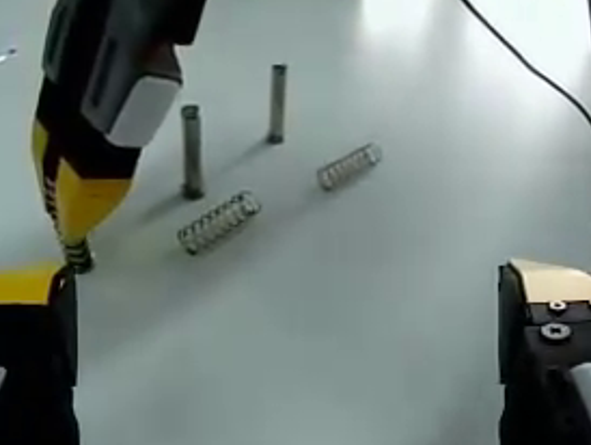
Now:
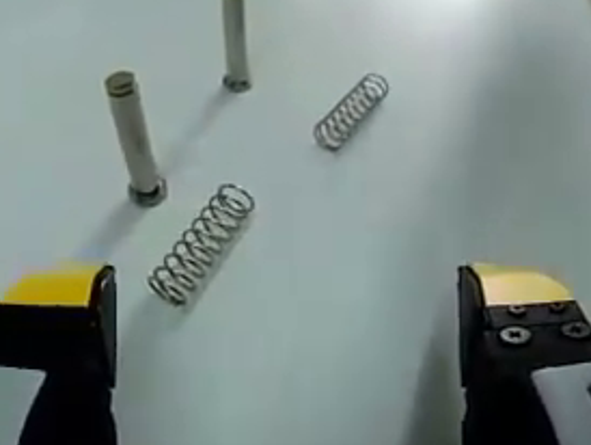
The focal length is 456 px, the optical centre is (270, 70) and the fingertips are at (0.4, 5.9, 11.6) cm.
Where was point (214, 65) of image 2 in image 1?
[261, 123]
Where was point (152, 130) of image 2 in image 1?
[203, 150]
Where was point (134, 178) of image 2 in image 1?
[187, 179]
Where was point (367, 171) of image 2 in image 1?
[347, 207]
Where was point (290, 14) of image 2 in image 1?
[351, 98]
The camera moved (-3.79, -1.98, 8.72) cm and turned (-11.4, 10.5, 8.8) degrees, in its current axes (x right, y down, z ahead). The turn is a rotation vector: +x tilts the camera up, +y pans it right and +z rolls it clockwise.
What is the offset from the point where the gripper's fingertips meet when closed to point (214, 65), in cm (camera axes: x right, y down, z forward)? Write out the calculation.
In image 1: (261, 123)
Lens distortion: small
Without the rotation = (261, 123) rotated by (11.4, -10.5, -8.8) degrees = (178, 39)
Parallax in x = 178 - 214 = -36 px
Pixels from centre = 178 - 270 = -92 px
Depth = (focal length * move right - pixels from centre * move ahead) / parallax = (456 * (-3.79) - (-92) * 8.72) / (-36) = (-1728.24 - (-802.24)) / (-36) = -926 / (-36) = 25.7 cm
Right of the camera = (x - centre x) * depth / focal length = (214 - 270) * 25.7 / 456 = -3.2 cm
Down from the camera = (y - centre y) * depth / focal length = (65 - 70) * 25.7 / 456 = -0.3 cm
Offset = (right, down, depth) - fingertips = (-3.2, -0.3, 25.7) - (0.4, 5.9, 11.6) = (-3.6, -6.2, 14.1) cm
Between the fingers? no
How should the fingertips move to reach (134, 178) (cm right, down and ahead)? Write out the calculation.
In image 1: (187, 179)
Lens distortion: small
Without the rotation = (187, 179) rotated by (11.4, -10.5, -8.8) degrees = (112, 107)
Parallax in y = 107 - 178 = -71 px
Pixels from centre = 107 - 70 = 37 px
Depth = (focal length * move down - pixels from centre * move ahead) / parallax = (456 * (-1.98) - 37 * 8.72) / (-71) = (-902.88 - 322.64) / (-71) = -1225.52 / (-71) = 17.3 cm
Right of the camera ~ -5.4 cm
Down from the camera ~ 4.3 cm
Offset = (right, down, depth) - fingertips = (-5.4, 4.3, 17.3) - (0.4, 5.9, 11.6) = (-5.8, -1.6, 5.7) cm
Between the fingers? no
